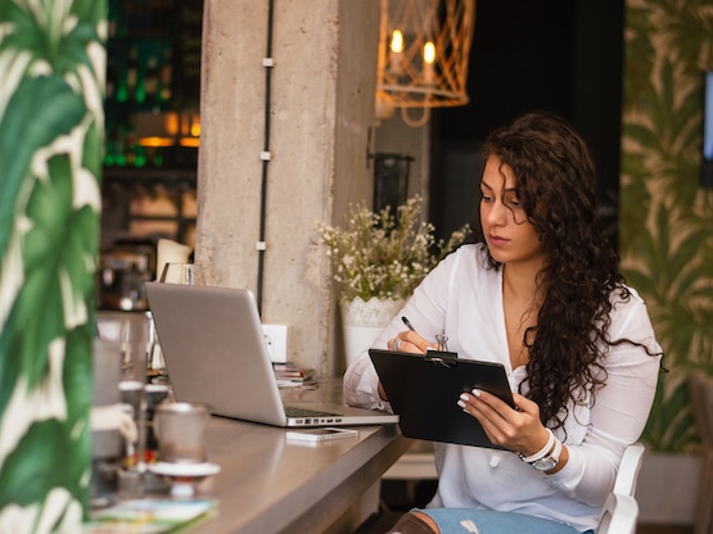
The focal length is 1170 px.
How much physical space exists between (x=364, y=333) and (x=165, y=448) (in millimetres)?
1913

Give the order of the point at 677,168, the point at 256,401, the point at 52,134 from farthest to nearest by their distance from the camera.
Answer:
the point at 677,168 > the point at 256,401 > the point at 52,134

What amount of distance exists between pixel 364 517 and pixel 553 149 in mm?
1745

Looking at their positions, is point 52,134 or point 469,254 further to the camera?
point 469,254

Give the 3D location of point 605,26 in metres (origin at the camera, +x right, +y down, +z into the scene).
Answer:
(1.74, -1.68, 8.15)

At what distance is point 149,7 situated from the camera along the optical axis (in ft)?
25.2

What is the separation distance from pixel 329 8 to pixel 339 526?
1.55 meters

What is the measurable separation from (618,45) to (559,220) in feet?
19.5

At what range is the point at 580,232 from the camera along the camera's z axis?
2.58m

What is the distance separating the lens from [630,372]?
249 cm

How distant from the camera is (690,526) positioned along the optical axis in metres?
7.37

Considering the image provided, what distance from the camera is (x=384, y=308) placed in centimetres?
351

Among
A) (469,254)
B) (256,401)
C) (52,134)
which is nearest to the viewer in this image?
(52,134)

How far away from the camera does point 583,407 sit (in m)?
2.52

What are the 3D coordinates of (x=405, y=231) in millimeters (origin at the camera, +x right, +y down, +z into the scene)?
(149, -108, 3575)

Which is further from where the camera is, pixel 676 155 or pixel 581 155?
pixel 676 155

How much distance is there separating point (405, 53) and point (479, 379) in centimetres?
399

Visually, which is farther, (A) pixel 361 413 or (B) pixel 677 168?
(B) pixel 677 168

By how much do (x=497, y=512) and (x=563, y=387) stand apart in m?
0.30

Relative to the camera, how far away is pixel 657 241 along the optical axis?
7.47 metres

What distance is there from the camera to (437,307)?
2785 millimetres

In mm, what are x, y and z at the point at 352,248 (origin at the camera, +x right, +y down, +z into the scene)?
(-11, -54, 3422)

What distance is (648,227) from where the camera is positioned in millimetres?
7479
